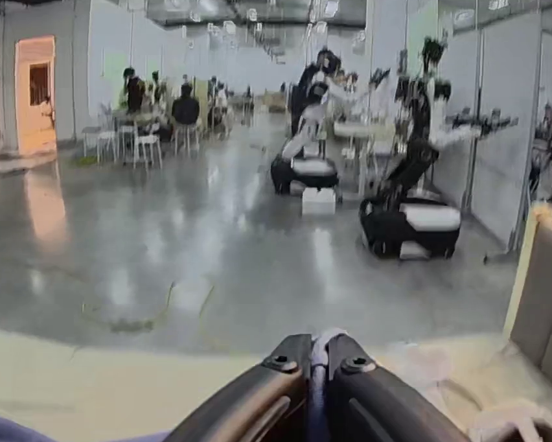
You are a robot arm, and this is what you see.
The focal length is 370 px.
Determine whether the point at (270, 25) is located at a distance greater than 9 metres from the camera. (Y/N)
N
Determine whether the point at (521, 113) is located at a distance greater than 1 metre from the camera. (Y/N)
Y
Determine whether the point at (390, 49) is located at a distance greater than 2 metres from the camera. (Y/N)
Y
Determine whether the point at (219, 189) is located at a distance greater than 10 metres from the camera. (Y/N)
N
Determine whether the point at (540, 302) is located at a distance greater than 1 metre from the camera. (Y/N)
N
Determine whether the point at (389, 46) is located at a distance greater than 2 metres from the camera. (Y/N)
Y
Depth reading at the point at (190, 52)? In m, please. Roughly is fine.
6.4
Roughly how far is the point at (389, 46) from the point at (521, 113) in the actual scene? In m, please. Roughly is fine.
3.6
